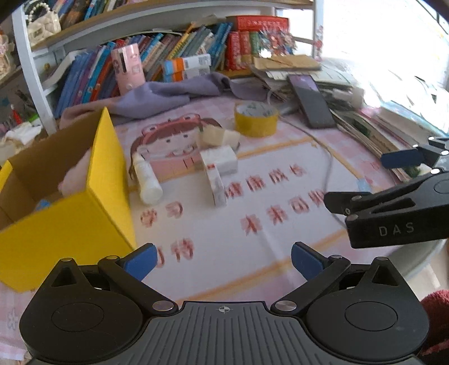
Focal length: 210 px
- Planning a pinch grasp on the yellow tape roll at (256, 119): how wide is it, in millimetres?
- about 84 mm
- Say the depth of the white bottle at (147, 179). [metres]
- about 0.27 m
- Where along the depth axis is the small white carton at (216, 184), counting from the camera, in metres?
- about 0.26 m
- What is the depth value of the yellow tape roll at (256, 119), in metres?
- about 0.36 m
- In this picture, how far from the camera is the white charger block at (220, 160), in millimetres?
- about 301 mm
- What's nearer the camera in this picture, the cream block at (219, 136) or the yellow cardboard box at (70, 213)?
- the yellow cardboard box
